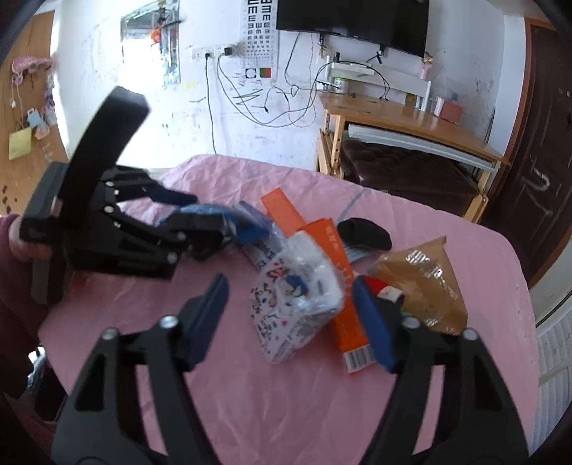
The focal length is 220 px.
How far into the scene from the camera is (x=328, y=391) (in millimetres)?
114

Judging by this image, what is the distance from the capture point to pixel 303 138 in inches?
57.47

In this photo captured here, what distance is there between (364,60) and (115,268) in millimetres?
1574

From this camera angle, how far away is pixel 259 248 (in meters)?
0.194

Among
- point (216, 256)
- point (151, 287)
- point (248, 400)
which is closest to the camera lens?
point (248, 400)

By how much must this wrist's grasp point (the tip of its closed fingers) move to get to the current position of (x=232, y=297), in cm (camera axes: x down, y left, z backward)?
(2.1, 4.7, -3.6)

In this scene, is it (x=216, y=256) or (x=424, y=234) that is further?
(x=424, y=234)

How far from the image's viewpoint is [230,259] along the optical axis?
194 mm

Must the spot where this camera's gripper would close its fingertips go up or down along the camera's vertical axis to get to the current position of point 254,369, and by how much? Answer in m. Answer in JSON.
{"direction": "down", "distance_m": 0.060}

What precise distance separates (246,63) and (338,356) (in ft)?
5.134

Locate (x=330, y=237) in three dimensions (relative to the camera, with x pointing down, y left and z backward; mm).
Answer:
(8, -29, -157)

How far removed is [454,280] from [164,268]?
0.201m

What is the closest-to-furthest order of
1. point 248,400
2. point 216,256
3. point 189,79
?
point 248,400, point 216,256, point 189,79

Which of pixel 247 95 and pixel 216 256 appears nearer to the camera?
pixel 216 256

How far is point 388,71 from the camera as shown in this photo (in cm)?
106.4

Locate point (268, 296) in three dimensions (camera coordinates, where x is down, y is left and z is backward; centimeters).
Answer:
(4.5, 1.4, -13.4)

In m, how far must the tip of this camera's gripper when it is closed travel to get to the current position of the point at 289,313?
0.018

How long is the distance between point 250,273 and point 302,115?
55.22 inches

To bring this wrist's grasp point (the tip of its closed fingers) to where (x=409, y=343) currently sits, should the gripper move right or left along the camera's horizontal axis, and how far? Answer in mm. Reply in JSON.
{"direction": "right", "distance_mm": 42}

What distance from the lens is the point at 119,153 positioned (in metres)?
0.096

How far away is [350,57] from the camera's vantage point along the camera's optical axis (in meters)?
1.067

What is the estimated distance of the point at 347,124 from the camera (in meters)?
0.850

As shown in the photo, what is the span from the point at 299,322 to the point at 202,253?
0.108m

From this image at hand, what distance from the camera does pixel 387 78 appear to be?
3.593 ft

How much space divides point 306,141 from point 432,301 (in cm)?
149.8

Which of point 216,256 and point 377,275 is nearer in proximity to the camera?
point 377,275

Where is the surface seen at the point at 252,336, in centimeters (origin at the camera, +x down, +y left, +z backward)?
(7.9, 2.7, -14.3)
